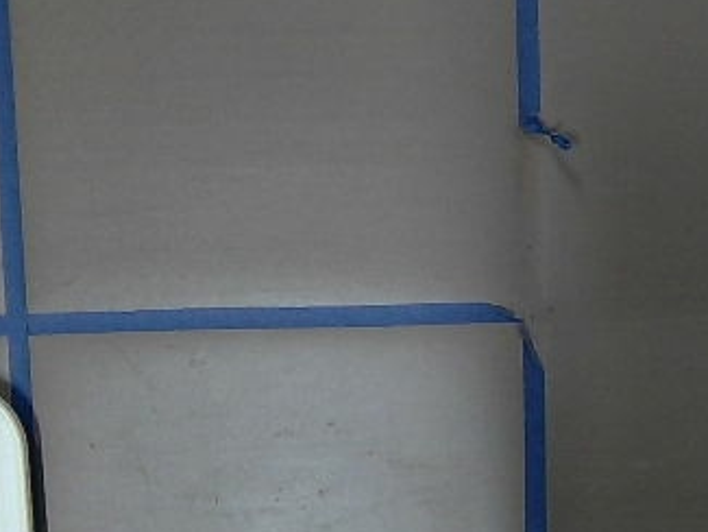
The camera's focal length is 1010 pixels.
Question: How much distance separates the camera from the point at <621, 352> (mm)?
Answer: ~459 mm

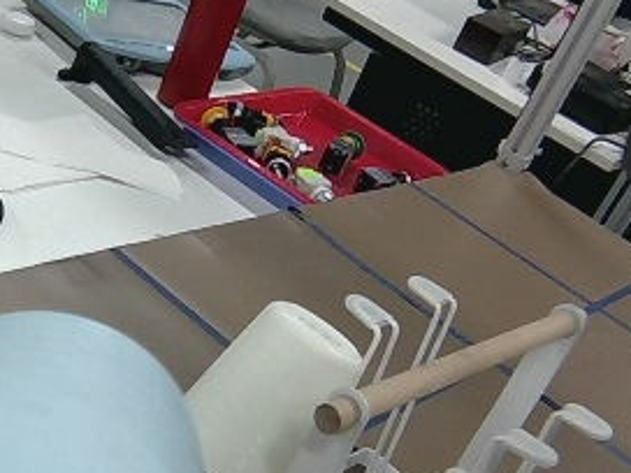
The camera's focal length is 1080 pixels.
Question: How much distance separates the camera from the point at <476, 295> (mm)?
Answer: ~1050 mm

